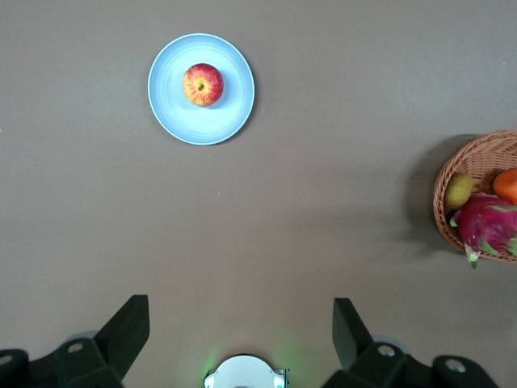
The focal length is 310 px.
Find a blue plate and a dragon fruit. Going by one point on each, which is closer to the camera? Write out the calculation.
Blue plate: pixel (203, 125), depth ≈ 60.5 cm
Dragon fruit: pixel (485, 221), depth ≈ 53.4 cm
Comparison: 53.4 < 60.5
Closer: dragon fruit
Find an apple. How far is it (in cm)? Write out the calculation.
Position in the image: (203, 84)
Edges: (203, 63), (203, 106)
Size in pixels = 106 − 63 = 43 px
True size ≈ 7.1 cm
Depth = focal length × true size / size in pixels = 310 × 7.1 / 43 = 51.2 cm
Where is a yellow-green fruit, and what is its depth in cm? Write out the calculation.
Position in the image: (458, 191)
Edges: (452, 209), (464, 173)
Size in pixels = √((464 − 452)² + (209 − 173)²) = 38 px
True size ≈ 7.0 cm
Depth = focal length × true size / size in pixels = 310 × 7.0 / 38 = 57.1 cm
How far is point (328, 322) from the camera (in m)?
0.70
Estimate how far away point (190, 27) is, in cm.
57.7
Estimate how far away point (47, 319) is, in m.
0.70
